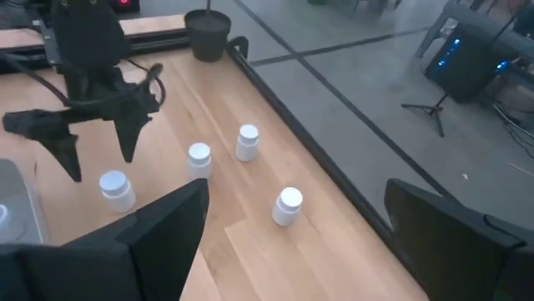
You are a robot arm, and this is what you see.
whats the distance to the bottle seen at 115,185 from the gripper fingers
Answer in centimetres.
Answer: 37.3cm
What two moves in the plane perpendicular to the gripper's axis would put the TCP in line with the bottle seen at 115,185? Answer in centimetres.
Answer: 23.6cm to the left, 13.5cm down
